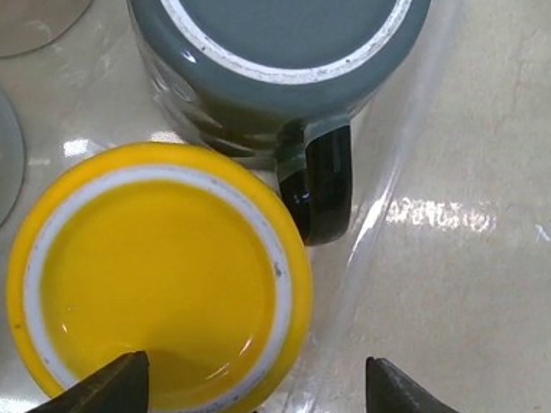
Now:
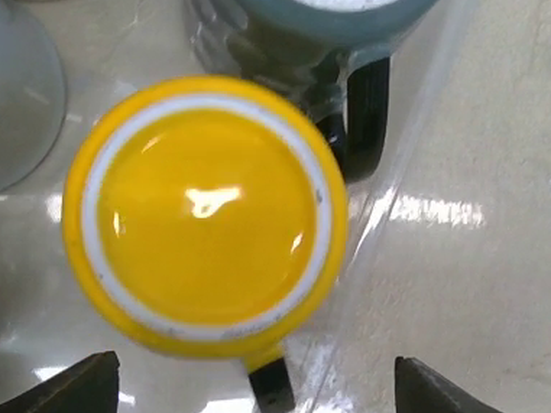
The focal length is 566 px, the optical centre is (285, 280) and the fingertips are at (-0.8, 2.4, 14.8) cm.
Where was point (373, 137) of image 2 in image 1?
[340, 198]
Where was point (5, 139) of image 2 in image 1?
out of view
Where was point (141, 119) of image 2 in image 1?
[86, 192]
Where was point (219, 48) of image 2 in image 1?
[176, 112]
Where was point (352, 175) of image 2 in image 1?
[320, 235]
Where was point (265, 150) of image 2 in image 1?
[220, 222]
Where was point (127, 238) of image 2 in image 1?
[73, 319]
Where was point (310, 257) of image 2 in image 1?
[269, 334]
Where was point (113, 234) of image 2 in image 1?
[58, 315]
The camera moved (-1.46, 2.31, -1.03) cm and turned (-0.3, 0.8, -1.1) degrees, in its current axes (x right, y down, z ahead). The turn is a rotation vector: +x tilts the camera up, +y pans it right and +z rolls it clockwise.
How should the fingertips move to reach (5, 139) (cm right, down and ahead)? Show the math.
In image 1: out of view, so can't triangulate
Depth ≈ 20.1 cm
Right of the camera ≈ -10.1 cm
Down from the camera ≈ -5.1 cm
Offset = (right, down, depth) − fingertips = (-10.1, -5.1, 20.1) − (-0.8, 2.4, 14.8) = (-9.3, -7.5, 5.3) cm
Is that point where the fingertips would close? no
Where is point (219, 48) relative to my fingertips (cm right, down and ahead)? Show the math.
In image 1: (176, 112)
Lens distortion: small
Without the rotation = (176, 112) rotated by (0.3, -0.8, 1.1) degrees = (171, 106)
Shift in y = 106 − 48 = 58 px
Pixels from centre = 106 − 280 = -174 px
Depth = (focal length × move down − pixels from centre × move ahead) ÷ shift = (566 × 2.31 − (-174) × (-1.03)) ÷ 58 = (1307.46 − 179.22) ÷ 58 = 1128.24 ÷ 58 = 19.5 cm
Right of the camera = (x − centre x) × depth ÷ focal length = (219 − 285) × 19.5 ÷ 566 = -2.3 cm
Down from the camera = (y − centre y) × depth ÷ focal length = (48 − 280) × 19.5 ÷ 566 = -8.0 cm
Offset = (right, down, depth) − fingertips = (-2.3, -8.0, 19.5) − (-0.8, 2.4, 14.8) = (-1.5, -10.4, 4.7) cm
Is that point where the fingertips would close? no
